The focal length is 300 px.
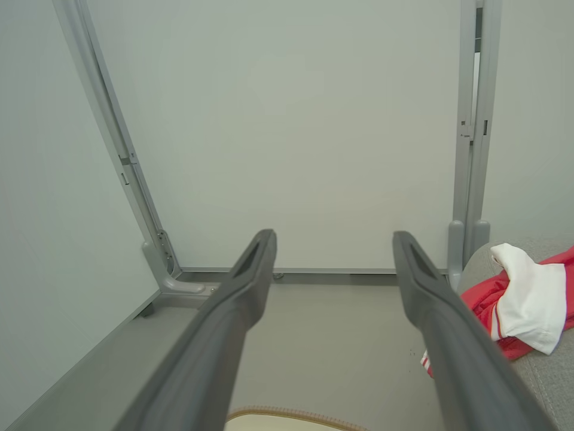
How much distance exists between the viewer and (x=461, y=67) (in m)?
0.611

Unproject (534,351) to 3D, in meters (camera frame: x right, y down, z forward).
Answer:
(0.254, 0.141, 0.267)

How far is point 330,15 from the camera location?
653 millimetres

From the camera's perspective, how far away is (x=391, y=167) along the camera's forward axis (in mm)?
745

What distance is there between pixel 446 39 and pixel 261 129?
1.631 ft

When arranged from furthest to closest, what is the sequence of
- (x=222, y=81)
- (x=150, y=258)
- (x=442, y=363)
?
(x=150, y=258) → (x=222, y=81) → (x=442, y=363)

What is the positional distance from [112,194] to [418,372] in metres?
0.894

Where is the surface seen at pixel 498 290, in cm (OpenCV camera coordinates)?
(24.9, 8.9, 31.4)

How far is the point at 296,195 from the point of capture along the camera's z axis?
86.1cm

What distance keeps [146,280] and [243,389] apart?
468 mm

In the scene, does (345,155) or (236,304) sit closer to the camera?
(236,304)

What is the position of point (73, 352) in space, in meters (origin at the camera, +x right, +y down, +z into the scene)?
(-0.507, 0.327, 0.739)

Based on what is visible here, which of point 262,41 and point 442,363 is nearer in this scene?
point 442,363

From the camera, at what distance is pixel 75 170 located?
757mm

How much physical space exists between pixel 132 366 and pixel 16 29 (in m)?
0.833

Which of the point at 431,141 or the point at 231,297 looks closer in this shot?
the point at 231,297

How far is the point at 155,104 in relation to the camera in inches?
34.61

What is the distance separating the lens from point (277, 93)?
761 millimetres

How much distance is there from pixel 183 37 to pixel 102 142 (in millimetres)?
349

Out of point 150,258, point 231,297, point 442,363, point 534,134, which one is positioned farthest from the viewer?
point 150,258

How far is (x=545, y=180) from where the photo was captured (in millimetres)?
631

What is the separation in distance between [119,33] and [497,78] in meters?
0.963

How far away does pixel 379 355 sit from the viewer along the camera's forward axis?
679mm
